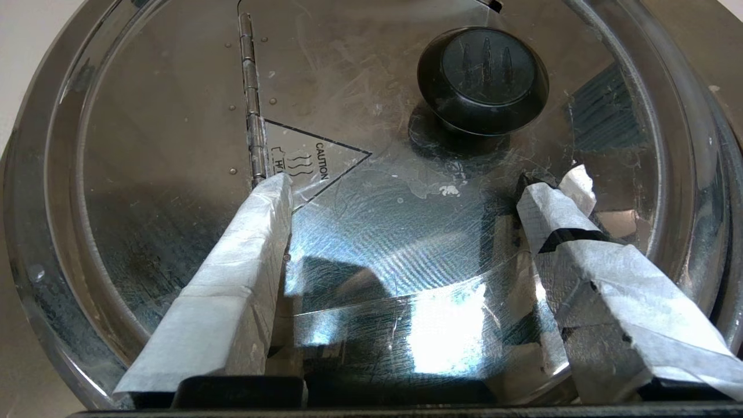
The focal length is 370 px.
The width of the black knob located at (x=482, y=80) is 3.1 cm.
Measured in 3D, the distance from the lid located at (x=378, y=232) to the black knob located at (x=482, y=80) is 4.4 cm.
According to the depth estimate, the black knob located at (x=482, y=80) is 8.5 cm from the camera.
